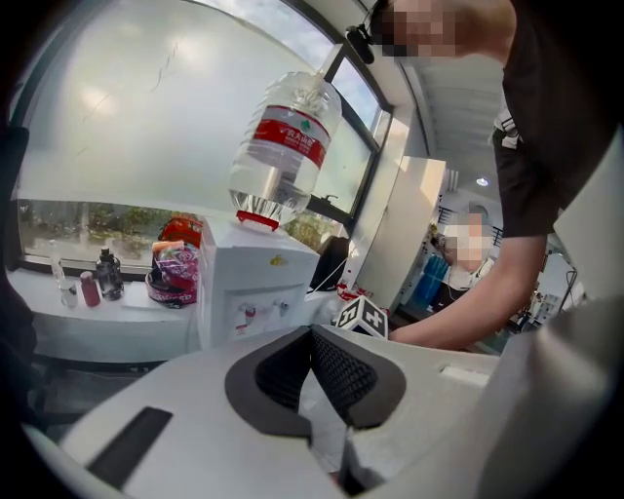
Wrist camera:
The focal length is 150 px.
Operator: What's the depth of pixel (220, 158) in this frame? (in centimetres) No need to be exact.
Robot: 65
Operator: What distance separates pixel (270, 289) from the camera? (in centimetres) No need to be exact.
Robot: 37
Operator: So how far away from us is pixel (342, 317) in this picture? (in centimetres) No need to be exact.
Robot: 24
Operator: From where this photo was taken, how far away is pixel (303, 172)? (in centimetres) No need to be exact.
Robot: 35
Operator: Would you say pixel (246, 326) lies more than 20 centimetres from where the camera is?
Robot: Yep
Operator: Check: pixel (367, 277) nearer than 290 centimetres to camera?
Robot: Yep
